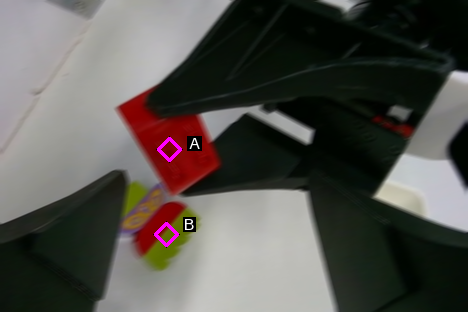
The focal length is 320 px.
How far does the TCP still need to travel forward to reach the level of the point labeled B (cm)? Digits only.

5.1

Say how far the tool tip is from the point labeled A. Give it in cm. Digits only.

2.7

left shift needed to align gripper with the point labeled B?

yes

